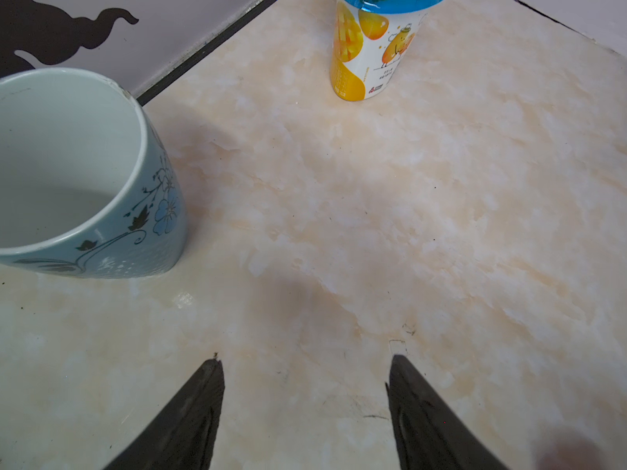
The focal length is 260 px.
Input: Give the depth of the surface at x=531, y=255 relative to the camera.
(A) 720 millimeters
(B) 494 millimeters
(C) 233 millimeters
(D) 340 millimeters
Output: (C)
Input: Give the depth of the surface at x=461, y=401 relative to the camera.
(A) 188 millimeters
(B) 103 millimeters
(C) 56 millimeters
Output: (A)
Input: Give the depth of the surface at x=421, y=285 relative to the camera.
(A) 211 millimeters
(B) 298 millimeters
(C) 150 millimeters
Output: (A)
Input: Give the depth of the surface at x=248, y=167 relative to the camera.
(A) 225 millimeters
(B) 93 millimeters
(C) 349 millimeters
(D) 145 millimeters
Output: (A)
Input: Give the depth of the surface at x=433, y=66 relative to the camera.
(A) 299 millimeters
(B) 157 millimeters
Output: (A)
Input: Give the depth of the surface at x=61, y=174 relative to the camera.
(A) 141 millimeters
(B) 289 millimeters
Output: (A)
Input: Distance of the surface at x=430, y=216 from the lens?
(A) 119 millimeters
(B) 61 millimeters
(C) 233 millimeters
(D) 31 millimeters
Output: (C)
